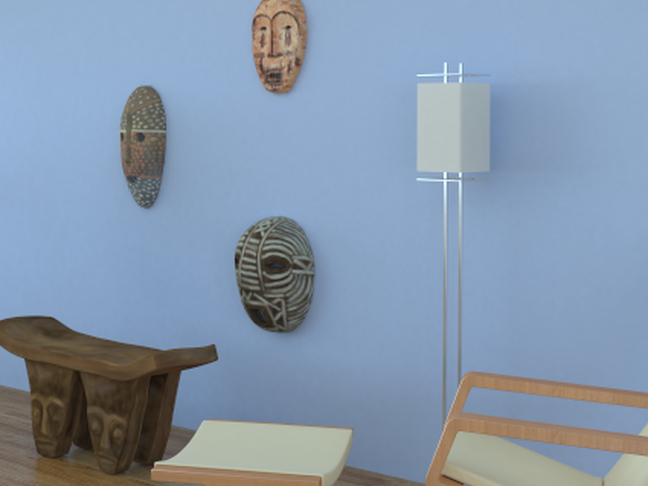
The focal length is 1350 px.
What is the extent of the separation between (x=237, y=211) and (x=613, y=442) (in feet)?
8.34

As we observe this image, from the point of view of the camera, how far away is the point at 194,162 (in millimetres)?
5710

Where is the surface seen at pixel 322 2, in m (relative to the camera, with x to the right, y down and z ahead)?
(0.00, -0.93, 5.21)

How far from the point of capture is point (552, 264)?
467cm

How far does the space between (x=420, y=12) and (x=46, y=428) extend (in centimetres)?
215

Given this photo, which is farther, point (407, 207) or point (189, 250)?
point (189, 250)

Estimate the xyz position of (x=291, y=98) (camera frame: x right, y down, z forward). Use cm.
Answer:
(-13, -57, 534)

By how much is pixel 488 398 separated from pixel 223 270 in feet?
4.33

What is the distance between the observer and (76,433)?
544 cm

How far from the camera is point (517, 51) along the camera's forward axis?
469 cm

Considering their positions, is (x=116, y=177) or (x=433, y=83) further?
(x=116, y=177)

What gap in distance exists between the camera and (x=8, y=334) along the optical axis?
5.37 m

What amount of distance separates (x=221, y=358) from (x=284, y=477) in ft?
7.28

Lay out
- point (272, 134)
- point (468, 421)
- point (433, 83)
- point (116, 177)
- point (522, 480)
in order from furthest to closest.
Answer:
point (116, 177) → point (272, 134) → point (433, 83) → point (522, 480) → point (468, 421)

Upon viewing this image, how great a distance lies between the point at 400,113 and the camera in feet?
16.5

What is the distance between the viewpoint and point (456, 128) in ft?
15.0

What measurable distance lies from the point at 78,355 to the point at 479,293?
151cm

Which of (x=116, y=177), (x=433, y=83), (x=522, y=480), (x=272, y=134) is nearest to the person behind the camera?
(x=522, y=480)

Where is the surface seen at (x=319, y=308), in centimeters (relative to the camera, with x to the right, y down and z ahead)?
(-2, 25, 533)

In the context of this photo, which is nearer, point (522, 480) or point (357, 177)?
point (522, 480)

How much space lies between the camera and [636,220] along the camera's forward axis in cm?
447

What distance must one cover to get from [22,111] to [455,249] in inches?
99.9

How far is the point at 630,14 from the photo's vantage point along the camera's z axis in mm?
4430
